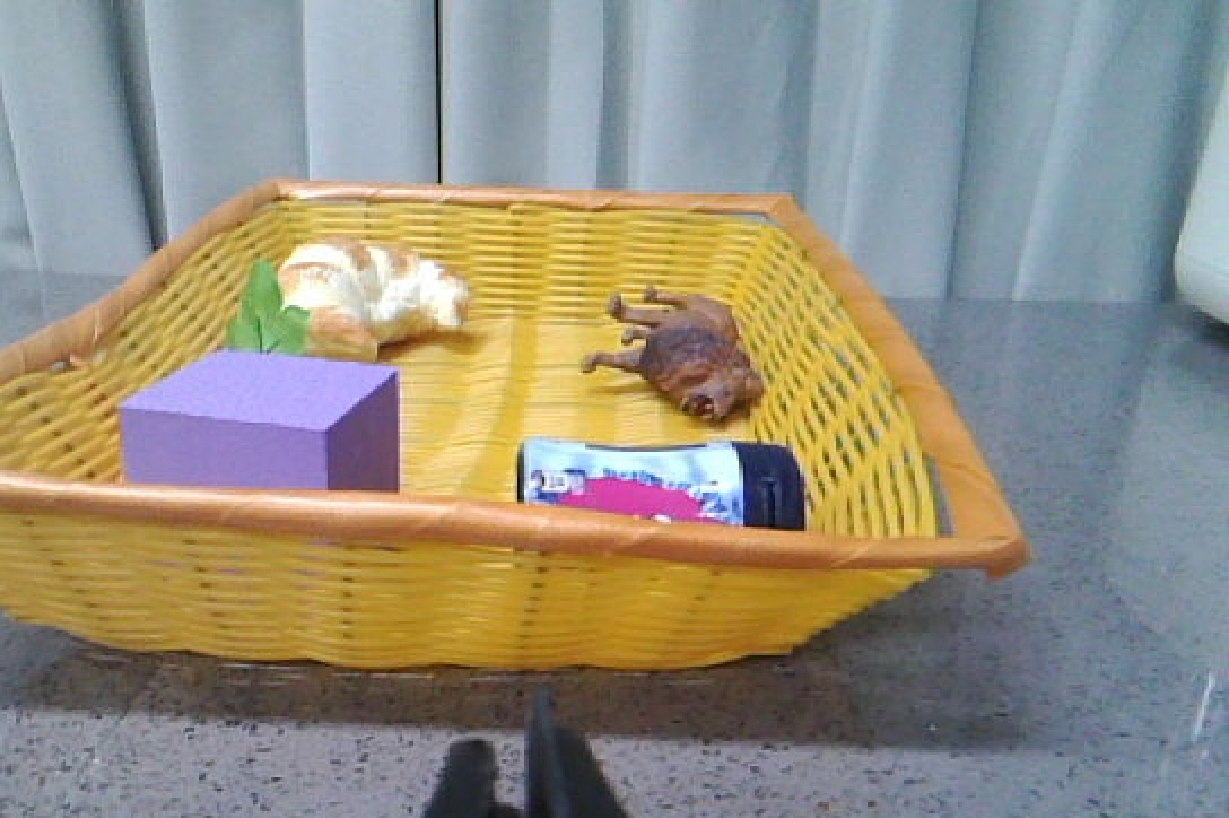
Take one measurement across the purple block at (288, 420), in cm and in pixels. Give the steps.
True size ≈ 8.0 cm
Opposite edges: (122, 417), (398, 423)
Size in the image = √((398 - 122)² + (423 - 417)²) = 276 px
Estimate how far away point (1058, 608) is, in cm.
34.7
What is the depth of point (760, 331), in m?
0.519
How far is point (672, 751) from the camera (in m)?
0.277
